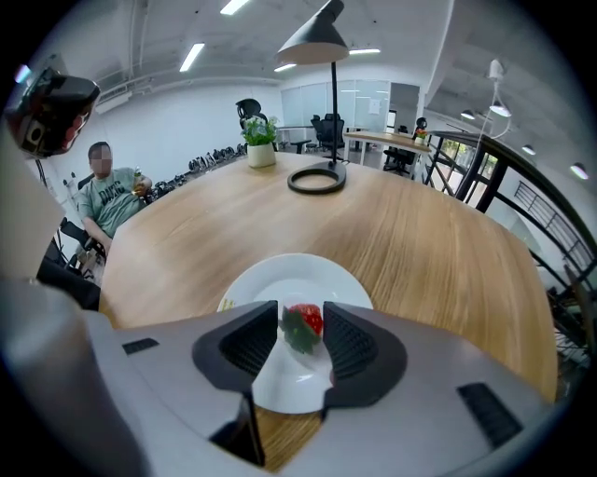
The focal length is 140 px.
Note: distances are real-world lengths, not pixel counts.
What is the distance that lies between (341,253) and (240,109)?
153.7 centimetres

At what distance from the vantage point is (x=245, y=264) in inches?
7.06

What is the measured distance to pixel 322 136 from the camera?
2664mm

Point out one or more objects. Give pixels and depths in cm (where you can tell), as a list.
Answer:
- white plate [293, 275]: 15.8 cm
- red strawberry [309, 320]

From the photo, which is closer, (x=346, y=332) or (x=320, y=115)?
(x=346, y=332)

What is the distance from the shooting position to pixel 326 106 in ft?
12.42

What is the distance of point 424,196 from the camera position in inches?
11.74

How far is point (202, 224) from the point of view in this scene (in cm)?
25.6

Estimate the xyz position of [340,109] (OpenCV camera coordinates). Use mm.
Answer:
(1392, -4194, 3632)

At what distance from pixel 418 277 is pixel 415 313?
5.1cm

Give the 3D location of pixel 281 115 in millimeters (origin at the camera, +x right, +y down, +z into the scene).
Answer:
(-716, -4794, 4604)

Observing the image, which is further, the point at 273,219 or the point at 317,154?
the point at 317,154

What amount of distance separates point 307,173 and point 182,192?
45.1 cm

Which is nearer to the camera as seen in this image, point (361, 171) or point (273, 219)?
point (273, 219)

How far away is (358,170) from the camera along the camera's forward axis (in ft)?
1.36

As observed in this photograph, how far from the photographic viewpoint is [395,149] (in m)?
1.99

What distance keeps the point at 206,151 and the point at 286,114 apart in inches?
134.00

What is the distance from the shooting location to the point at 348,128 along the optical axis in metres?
3.68
